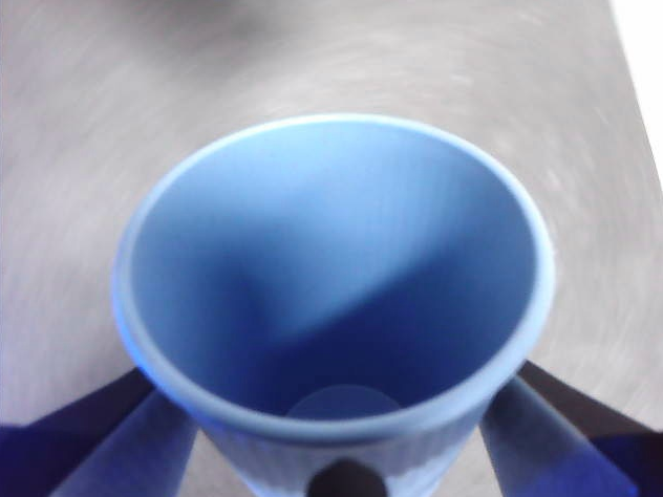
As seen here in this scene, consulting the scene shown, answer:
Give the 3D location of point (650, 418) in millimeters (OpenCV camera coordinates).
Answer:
(378, 202, 554)

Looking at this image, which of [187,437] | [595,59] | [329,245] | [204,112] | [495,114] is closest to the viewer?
[187,437]

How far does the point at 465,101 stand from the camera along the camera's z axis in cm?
39.2

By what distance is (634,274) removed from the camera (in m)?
0.568

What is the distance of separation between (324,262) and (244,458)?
64mm

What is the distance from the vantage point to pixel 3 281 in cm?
18.9

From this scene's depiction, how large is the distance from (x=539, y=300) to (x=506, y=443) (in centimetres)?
4.5

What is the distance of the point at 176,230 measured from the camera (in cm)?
9.6

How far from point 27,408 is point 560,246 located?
447mm

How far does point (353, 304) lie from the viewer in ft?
0.462

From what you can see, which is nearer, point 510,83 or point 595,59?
point 510,83

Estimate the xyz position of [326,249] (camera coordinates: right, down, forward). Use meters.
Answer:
(-0.001, 0.000, 0.129)

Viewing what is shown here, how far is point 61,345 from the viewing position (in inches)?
7.84

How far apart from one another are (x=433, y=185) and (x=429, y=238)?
15 millimetres

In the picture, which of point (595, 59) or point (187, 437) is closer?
point (187, 437)

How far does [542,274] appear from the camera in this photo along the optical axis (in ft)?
0.248

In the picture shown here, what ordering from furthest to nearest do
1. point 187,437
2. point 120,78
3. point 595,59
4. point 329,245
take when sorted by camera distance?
point 595,59 > point 120,78 > point 329,245 > point 187,437

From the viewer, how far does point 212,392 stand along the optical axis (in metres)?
0.110

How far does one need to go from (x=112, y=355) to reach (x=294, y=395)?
0.332ft

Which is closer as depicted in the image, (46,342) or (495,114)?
(46,342)

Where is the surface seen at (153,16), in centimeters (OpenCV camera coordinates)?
(-8.6, -11.3, 23.3)

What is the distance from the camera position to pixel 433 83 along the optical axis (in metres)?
0.368

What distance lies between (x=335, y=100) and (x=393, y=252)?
20.5 cm
